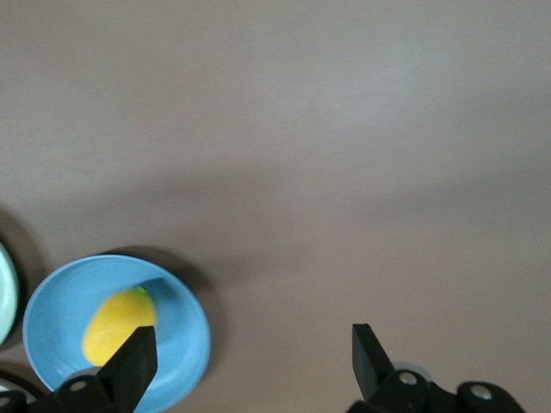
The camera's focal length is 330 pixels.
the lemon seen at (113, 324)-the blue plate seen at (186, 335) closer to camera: the lemon
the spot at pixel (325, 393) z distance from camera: 41.9 cm
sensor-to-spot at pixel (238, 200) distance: 36.6 cm
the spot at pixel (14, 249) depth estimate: 37.0 cm
